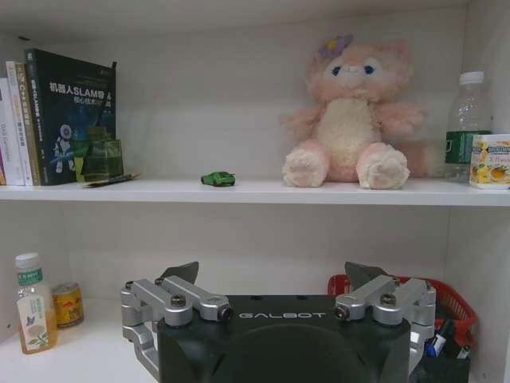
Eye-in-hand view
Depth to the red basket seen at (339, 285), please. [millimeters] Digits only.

712

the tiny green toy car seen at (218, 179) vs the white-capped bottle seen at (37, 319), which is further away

white-capped bottle

